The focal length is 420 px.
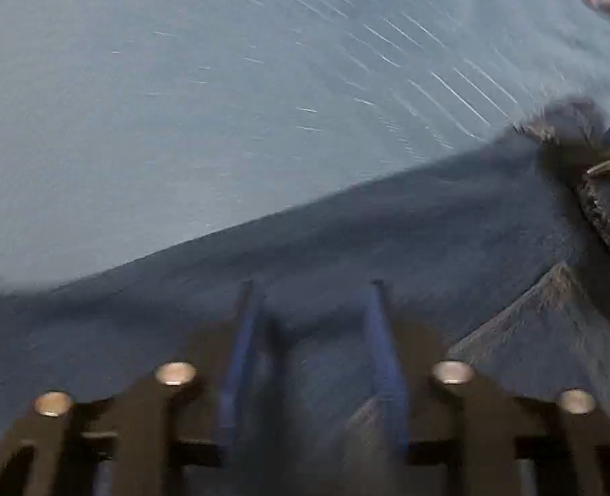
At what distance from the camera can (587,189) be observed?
0.165 meters

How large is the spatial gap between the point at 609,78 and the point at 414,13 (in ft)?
0.618

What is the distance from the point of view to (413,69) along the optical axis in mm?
254

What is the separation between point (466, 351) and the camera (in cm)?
15.5

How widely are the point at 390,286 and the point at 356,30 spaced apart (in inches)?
8.02

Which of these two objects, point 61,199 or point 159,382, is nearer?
point 159,382

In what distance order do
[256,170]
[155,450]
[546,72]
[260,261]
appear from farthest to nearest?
[546,72], [256,170], [260,261], [155,450]

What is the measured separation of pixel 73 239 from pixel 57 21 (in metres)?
0.234

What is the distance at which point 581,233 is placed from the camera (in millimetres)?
164

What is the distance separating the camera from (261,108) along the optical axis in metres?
0.232

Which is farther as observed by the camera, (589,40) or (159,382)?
(589,40)

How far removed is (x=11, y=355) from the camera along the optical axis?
14.0 centimetres

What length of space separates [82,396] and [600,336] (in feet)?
0.720

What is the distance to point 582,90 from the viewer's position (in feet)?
0.848

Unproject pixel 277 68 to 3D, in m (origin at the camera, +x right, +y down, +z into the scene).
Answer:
(-0.018, -0.114, 0.249)

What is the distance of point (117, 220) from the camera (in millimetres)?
195

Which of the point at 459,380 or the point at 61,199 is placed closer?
the point at 459,380

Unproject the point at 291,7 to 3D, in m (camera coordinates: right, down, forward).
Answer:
(-0.012, -0.185, 0.283)

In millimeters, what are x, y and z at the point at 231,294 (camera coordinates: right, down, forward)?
(-29, 19, 161)

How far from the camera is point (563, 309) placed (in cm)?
15.9

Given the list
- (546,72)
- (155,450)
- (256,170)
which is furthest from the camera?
(546,72)

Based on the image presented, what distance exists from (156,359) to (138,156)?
0.385 feet
